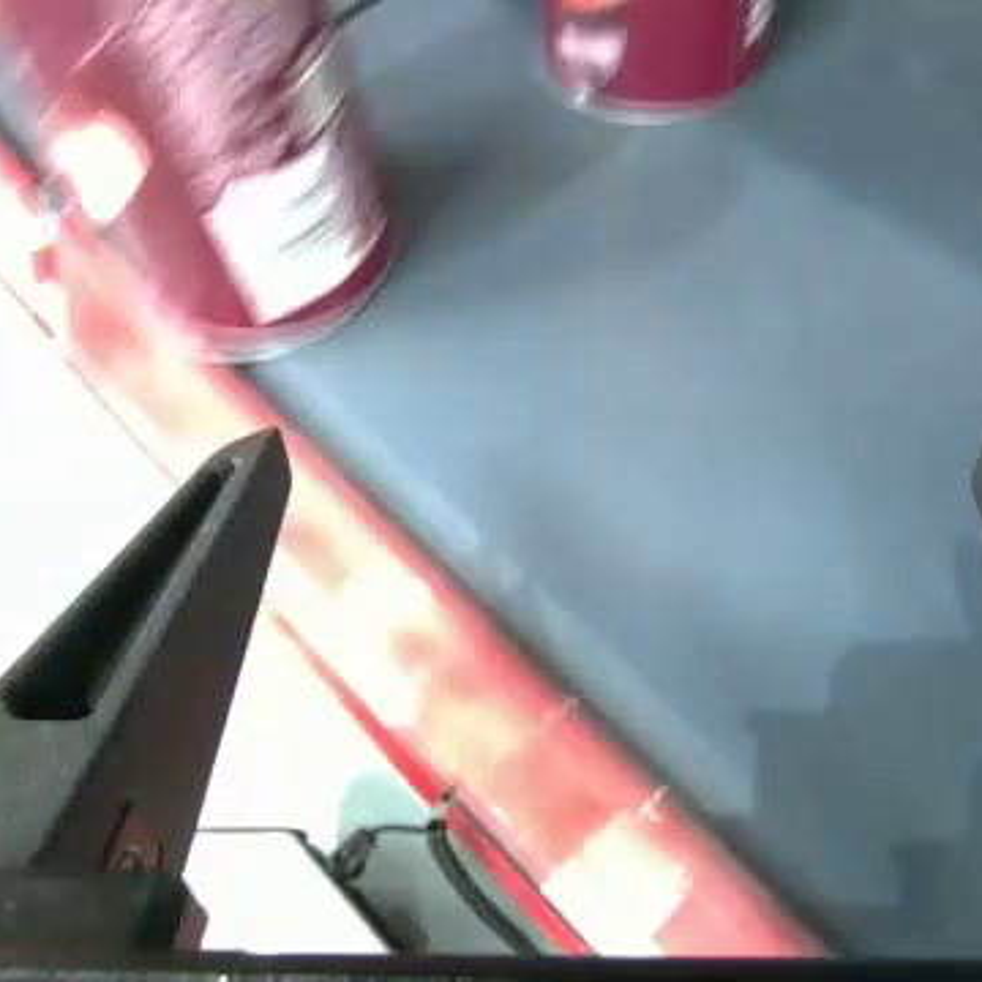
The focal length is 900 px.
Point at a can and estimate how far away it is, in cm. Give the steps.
Pixel: (650, 58)
Endpoints: (546, 61), (762, 61)
Size in the image = 762 - 546 = 216 px
Physical size ≈ 6.1 cm
Distance = focal length × physical size / size in the image = 900 × 6.1 / 216 = 25.4 cm
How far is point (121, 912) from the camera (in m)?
0.065
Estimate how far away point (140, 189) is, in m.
0.168
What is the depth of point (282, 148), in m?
0.167
